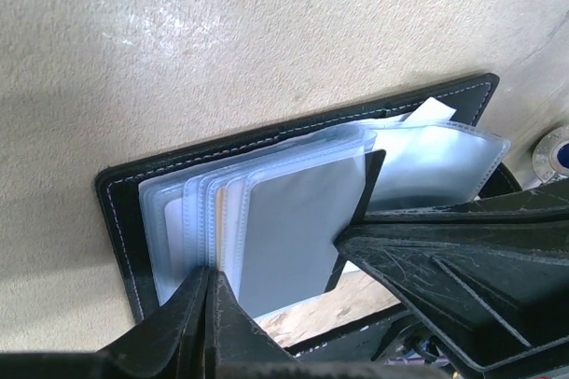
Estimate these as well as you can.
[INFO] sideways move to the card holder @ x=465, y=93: 10.2 cm right
